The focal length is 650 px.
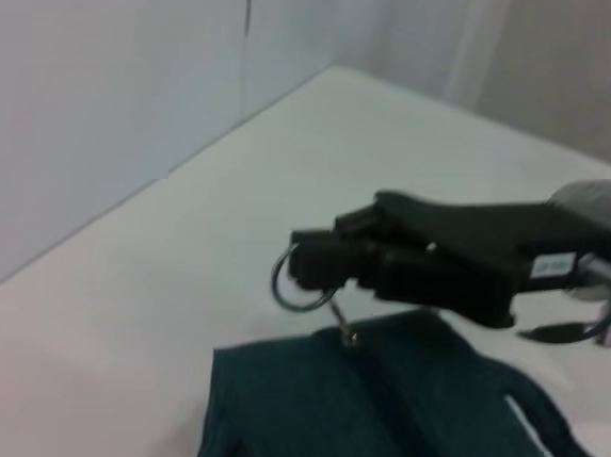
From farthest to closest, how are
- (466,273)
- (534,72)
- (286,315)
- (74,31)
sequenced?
(534,72) > (286,315) > (74,31) > (466,273)

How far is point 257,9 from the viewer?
59.5 cm

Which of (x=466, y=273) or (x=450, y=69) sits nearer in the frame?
(x=466, y=273)

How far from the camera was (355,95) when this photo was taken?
29.41 inches

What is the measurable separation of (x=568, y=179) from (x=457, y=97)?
0.61 meters

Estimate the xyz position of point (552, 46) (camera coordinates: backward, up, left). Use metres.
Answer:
(-1.144, 0.317, -0.429)

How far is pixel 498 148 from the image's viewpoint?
0.70 metres

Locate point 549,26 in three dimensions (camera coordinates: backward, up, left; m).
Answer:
(-1.127, 0.346, -0.417)

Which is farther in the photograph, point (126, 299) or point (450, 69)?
point (450, 69)

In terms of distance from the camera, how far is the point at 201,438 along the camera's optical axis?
0.40m

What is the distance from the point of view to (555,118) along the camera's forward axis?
1.21 metres

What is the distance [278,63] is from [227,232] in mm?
223

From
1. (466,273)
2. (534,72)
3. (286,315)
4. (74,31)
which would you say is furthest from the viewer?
(534,72)

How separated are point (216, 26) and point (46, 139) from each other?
18.5 centimetres

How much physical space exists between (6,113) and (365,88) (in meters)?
0.45

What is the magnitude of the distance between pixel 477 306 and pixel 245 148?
1.247ft

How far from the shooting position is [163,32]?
1.629 feet

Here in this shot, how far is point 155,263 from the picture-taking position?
505mm

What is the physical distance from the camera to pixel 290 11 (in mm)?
649

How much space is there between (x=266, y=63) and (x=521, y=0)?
0.67 meters

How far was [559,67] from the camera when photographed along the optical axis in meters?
1.15

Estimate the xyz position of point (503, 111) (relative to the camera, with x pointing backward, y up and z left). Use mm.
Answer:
(-1252, 224, -378)

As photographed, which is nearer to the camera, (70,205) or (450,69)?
(70,205)
